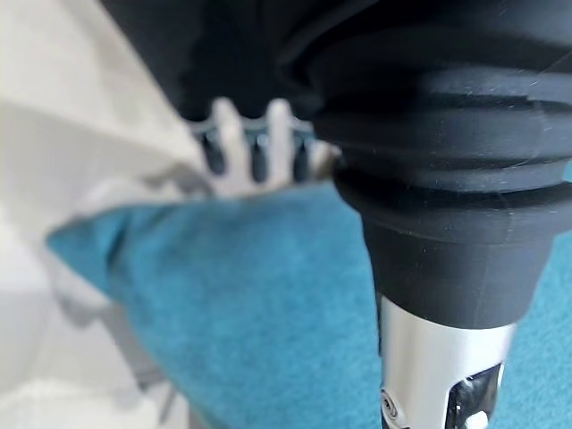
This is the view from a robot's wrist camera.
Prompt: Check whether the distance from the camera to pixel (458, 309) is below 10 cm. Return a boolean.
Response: True

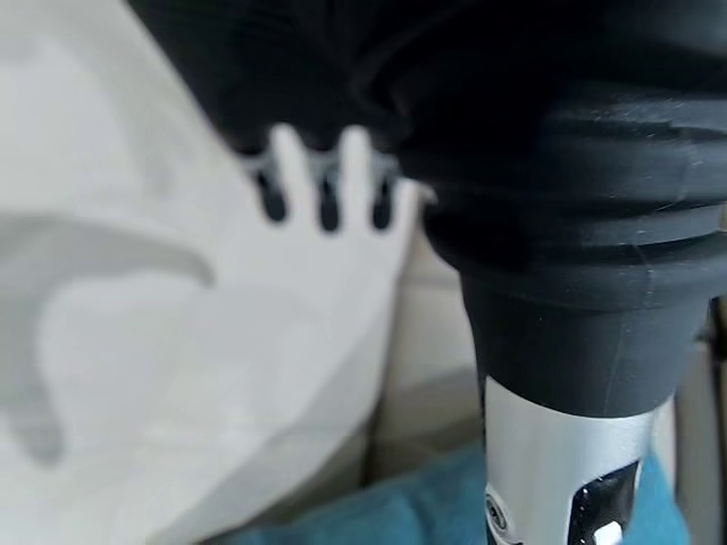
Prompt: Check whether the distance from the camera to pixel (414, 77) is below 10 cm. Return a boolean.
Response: True

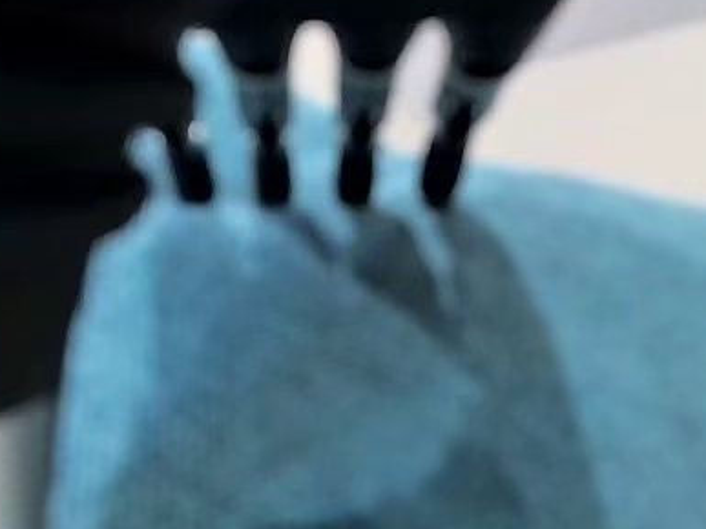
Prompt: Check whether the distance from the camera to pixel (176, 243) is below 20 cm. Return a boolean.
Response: True

